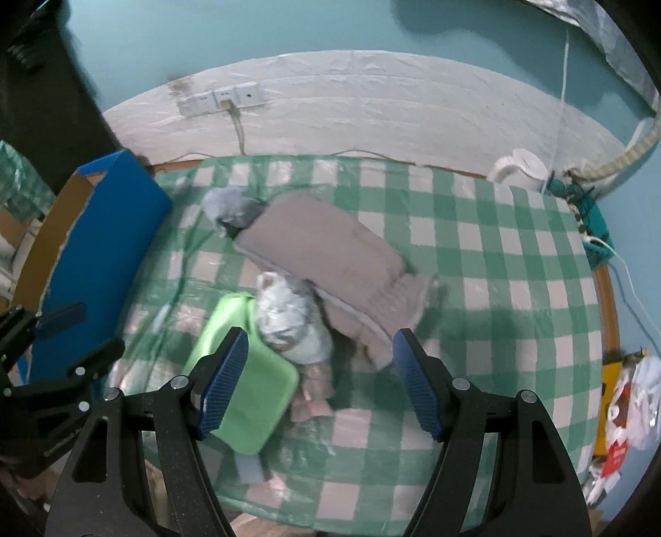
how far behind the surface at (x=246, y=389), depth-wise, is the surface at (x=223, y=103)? 50cm.
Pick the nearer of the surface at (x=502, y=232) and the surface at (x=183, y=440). The surface at (x=183, y=440).
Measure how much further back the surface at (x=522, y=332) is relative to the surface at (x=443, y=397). 13cm.
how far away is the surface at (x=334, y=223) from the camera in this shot 23cm.
